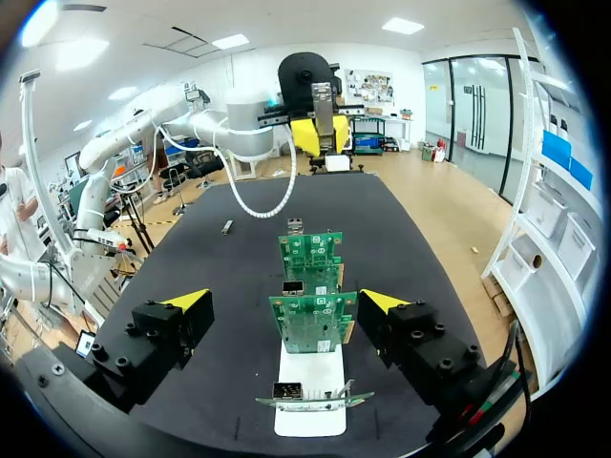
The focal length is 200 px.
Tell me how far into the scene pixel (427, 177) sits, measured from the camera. approximately 239.6 cm
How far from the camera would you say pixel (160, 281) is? approximately 35.6 cm
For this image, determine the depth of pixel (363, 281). approximately 31.7 cm
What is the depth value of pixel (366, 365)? approximately 19.4 cm
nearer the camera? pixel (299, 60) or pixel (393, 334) pixel (393, 334)
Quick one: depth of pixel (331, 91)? approximately 13.9 cm
